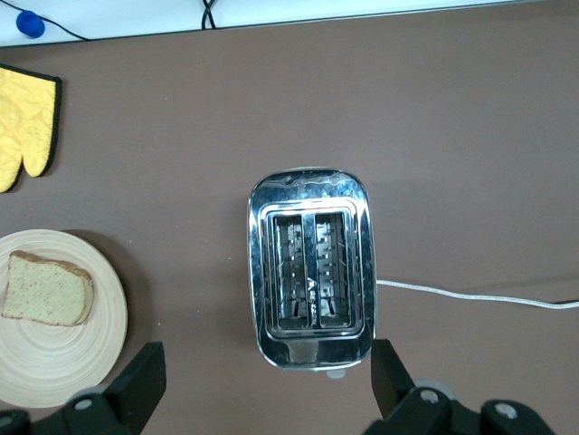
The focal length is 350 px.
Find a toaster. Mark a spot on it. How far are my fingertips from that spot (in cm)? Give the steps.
Where the fingertips would meet: at (268, 346), depth ~ 16.4 cm
Toaster: at (312, 266), depth ~ 42.7 cm
Forward = object depth - fingertip depth = 42.7 - 16.4 = 26.3 cm
Right of the fingertips ~ 3.6 cm
Down from the fingertips ~ -0.1 cm
Total distance = sqrt(forward**2 + right**2 + down**2) = sqrt(26.3**2 + 3.6**2 + (-0.1)**2) = 26.5 cm
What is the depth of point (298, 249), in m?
0.447
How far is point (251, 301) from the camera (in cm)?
43.5
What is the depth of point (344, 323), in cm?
43.6
